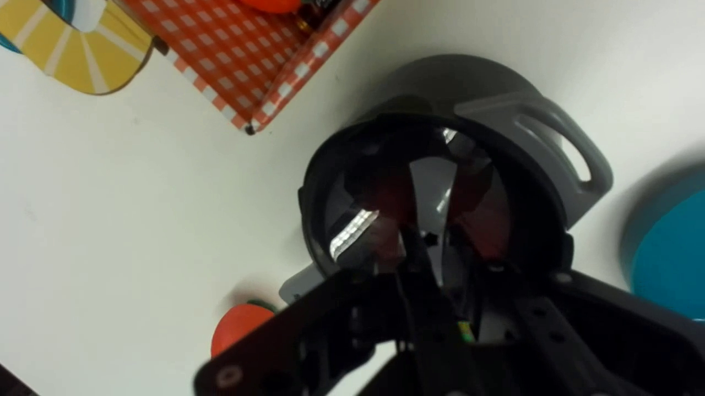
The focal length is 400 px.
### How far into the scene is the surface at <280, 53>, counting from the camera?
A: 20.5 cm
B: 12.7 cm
A

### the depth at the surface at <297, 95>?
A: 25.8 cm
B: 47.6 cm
A

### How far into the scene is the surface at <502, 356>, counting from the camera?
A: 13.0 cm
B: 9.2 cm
B

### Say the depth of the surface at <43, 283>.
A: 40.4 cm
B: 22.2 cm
A

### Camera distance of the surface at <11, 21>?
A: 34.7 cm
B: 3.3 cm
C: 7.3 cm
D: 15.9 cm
D

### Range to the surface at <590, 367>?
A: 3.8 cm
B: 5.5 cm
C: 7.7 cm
C

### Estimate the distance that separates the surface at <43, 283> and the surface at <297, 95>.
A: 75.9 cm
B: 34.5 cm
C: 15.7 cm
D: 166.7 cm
B

